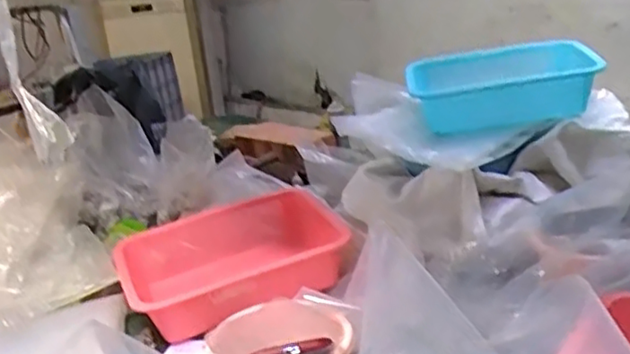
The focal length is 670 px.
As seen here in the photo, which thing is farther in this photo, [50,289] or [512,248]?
[50,289]

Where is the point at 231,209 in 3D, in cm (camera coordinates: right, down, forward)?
(-13.1, 5.2, 105.6)

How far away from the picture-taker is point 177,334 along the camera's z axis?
2.819ft

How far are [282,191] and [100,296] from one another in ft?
1.048

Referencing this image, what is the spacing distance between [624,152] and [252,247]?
60.0cm

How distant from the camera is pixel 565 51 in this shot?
1006mm

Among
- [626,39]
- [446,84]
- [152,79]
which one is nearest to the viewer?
[446,84]

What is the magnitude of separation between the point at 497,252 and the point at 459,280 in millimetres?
60

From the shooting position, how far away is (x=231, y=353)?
0.633 meters

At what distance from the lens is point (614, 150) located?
1015mm

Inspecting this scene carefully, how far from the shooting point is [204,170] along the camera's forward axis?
113.8 centimetres

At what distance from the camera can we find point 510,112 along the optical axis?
3.083 ft

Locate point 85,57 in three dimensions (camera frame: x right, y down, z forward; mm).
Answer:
(-523, -271, 1524)

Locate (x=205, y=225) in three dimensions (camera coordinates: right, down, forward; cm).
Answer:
(-17.1, 7.7, 104.8)

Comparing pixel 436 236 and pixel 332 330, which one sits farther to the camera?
pixel 436 236

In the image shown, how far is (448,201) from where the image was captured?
0.912 meters

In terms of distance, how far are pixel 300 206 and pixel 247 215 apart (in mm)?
86

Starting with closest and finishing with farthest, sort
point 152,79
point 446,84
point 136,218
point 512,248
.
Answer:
1. point 512,248
2. point 446,84
3. point 136,218
4. point 152,79

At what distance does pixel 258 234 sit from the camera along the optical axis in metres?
1.083

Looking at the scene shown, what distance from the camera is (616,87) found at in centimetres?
209.4

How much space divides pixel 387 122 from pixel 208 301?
38.5cm

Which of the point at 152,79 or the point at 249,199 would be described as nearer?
the point at 249,199

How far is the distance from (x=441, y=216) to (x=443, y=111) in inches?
6.00
